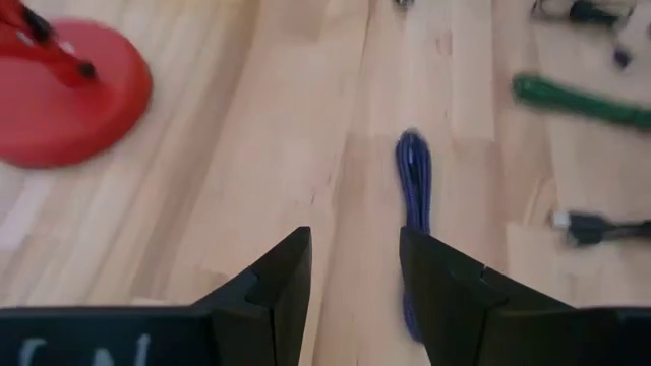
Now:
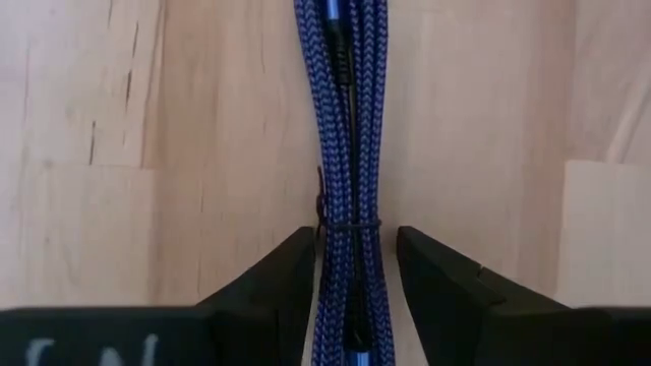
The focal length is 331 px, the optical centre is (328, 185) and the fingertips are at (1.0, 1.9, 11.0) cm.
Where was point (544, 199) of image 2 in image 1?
[498, 240]
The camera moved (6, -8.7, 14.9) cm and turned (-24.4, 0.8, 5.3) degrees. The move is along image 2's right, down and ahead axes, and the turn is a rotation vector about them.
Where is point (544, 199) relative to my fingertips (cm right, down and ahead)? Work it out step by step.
Same point in image 1: (498, 240)
Lens distortion: small
Corrected for the turn = (498, 240) rotated by (24.4, -0.8, -5.3) degrees = (495, 80)
Shift in y = 80 - 199 = -119 px
Pixels from centre = 80 - 185 = -105 px
Depth = (focal length * move down - pixels from centre * move ahead) / shift = (331 * (-8.7) - (-105) * 14.9) / (-119) = (-2879.7 - (-1564.5)) / (-119) = -1315.2 / (-119) = 11.1 cm
Right of the camera ≈ 7.4 cm
Down from the camera ≈ 0.5 cm
Offset = (right, down, depth) - fingertips = (7.4, 0.5, 11.1) - (1.0, 1.9, 11.0) = (6.4, -1.4, 0.1) cm
Between the fingers? no
